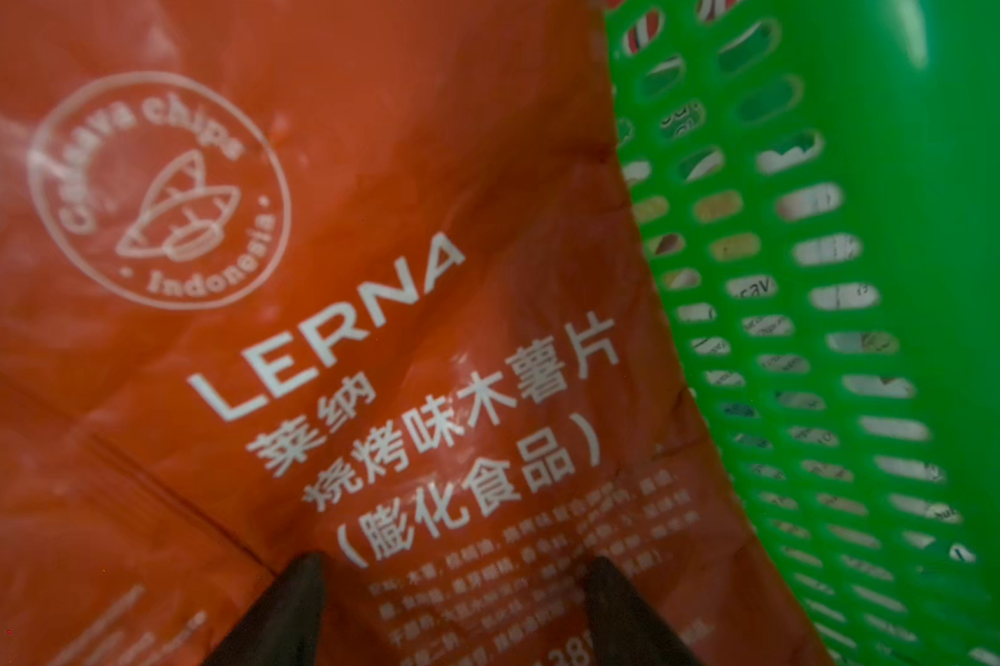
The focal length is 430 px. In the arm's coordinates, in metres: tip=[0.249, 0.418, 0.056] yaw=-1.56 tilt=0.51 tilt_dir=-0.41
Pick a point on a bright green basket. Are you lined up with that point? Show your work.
Bright green basket: pixel (852, 130)
Spot straight below the gripper: (452, 572)
Gap right in the image ≈ 0.048 m
Gap up in the image ≈ 0.078 m
Image right, in the arm's axes = (cos(yaw), sin(yaw)) = (cos(-1.56), sin(-1.56)) = (0.011, -1.000)
Image up, in the arm's axes = (-sin(yaw), cos(yaw)) = (1.000, 0.011)
Move = gap right × image right + gap up × image up = 0.048 × (0.011, -1.000) + 0.078 × (1.000, 0.011) = (0.079, -0.047) m
Target = tip + move = (0.249, 0.418) + (0.079, -0.047) = (0.328, 0.371) m
Distance to move = √(0.079² + (-0.047)²) = 0.092 m
Lined up (within 0.02 m)? 0.092 ≥ 0.02, so no
